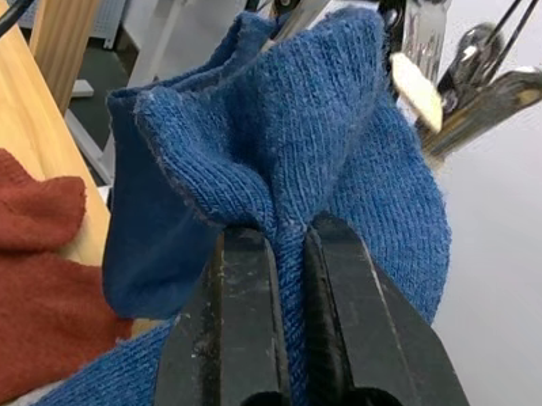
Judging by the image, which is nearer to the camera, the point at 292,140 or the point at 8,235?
the point at 292,140

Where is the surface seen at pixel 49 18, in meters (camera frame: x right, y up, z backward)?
(-0.195, 0.162, -0.444)

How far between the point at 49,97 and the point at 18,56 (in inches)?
2.34

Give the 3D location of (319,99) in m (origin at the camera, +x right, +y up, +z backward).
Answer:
(0.009, 0.020, -0.101)

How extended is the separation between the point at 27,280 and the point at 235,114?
22.8 centimetres

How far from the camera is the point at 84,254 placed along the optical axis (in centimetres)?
32.4

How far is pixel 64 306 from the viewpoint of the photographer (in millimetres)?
282

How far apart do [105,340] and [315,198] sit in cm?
22.2

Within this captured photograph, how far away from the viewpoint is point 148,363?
0.092 metres

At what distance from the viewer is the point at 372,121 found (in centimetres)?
11.8

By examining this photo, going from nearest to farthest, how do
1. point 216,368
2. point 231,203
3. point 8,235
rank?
point 216,368
point 231,203
point 8,235

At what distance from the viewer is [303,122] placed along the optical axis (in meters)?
0.099

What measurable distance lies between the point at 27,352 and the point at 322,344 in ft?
0.751

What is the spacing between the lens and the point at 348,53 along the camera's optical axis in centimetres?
10.5

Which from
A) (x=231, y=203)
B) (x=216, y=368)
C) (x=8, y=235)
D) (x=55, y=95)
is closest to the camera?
(x=216, y=368)

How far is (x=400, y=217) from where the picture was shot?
0.114m

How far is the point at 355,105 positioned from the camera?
4.16 inches

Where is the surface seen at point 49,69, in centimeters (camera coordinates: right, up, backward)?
(-20.4, 12.2, -46.8)

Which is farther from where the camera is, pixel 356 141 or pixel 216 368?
pixel 356 141

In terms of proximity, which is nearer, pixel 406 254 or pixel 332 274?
pixel 332 274

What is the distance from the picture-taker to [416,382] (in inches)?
2.54
